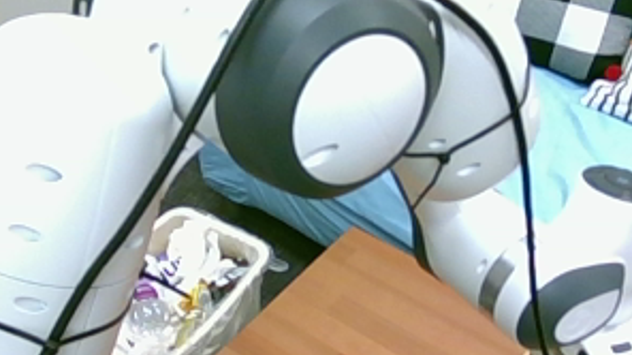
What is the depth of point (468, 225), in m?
0.737
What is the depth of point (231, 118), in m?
0.382
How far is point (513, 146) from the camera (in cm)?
52.3
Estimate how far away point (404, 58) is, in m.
0.367
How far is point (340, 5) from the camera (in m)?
0.357
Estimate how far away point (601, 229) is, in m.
0.693
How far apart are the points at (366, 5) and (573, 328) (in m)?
0.426
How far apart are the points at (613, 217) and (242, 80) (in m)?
0.437
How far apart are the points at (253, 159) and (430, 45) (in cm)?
9.5
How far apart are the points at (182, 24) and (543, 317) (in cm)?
40.9
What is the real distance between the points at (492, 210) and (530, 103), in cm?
23.2
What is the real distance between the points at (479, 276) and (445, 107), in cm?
27.2
